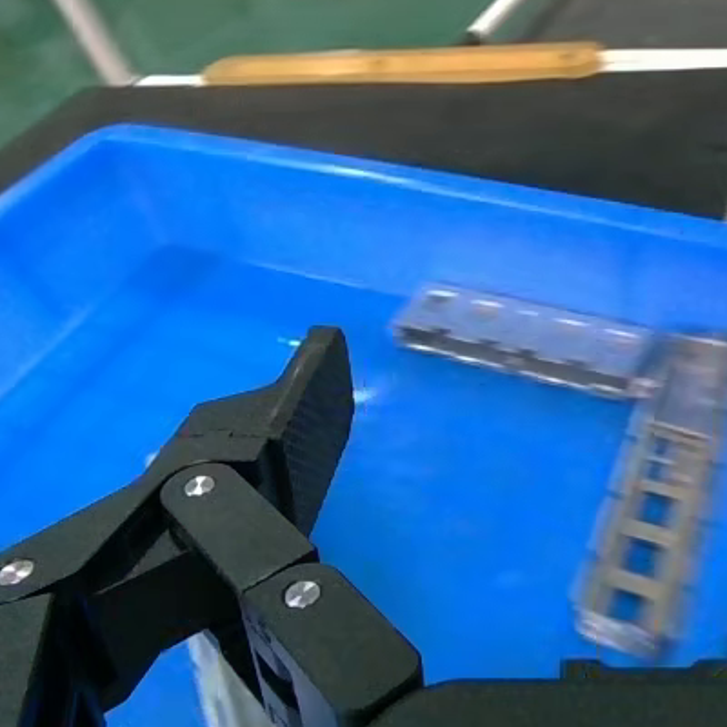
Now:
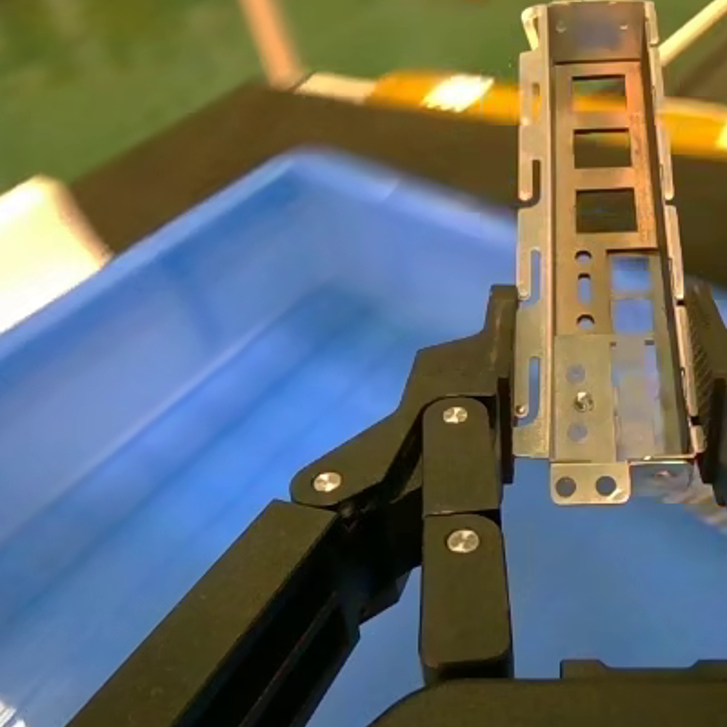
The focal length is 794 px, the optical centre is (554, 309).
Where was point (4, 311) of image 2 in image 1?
out of view
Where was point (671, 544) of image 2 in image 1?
[497, 400]
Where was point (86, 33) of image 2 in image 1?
out of view
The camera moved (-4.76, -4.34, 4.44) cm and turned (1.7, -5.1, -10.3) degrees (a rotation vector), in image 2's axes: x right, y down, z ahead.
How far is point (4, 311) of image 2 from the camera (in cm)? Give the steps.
In image 1: out of view, so can't triangulate
Estimated depth ≈ 42.6 cm
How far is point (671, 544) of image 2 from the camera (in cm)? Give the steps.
In image 1: (497, 400)
Lens distortion: small
Without the rotation = (497, 400) rotated by (-1.7, 5.1, 10.3) degrees = (550, 418)
Shift in y = 418 − 544 = -126 px
Pixels from centre = 418 − 309 = 109 px
Depth = (focal length × move down − pixels from centre × move ahead) / shift = (794 × (-4.34) − 109 × 4.44) / (-126) = (-3445.96 − 483.96) / (-126) = -3929.92 / (-126) = 31.2 cm
